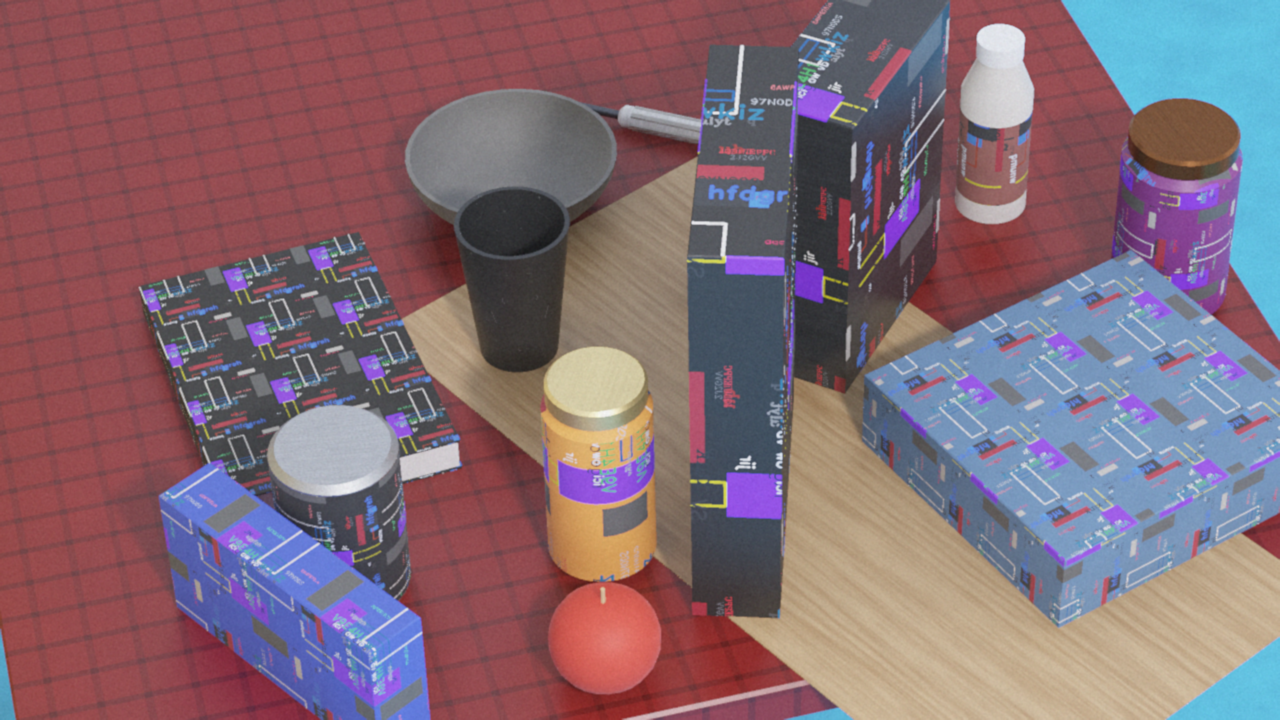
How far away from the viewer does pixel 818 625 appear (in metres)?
1.849

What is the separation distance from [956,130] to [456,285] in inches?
14.54

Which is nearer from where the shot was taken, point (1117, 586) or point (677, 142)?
point (1117, 586)

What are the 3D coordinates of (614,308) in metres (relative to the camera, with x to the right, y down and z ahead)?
(-0.016, -0.033, 2.062)

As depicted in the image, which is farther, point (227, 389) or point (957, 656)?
point (227, 389)

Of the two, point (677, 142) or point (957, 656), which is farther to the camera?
point (677, 142)

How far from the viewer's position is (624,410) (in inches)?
70.52

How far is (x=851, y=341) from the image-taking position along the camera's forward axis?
6.481 feet

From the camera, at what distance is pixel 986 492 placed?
1.853 m

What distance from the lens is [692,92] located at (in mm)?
2233

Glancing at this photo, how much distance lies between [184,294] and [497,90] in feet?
0.885

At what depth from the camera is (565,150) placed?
216.6 centimetres

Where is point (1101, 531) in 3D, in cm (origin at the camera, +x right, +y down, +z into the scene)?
(26.2, 9.7, 182.2)

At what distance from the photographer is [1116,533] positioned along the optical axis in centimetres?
182.1

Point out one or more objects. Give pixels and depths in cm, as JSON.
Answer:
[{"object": "box", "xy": [742, 329], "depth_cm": 170.8}, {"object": "can", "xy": [345, 489], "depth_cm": 178.7}]

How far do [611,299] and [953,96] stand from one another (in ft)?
1.037

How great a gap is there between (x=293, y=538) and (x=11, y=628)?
0.198 metres

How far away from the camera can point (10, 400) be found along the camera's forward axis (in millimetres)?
2009
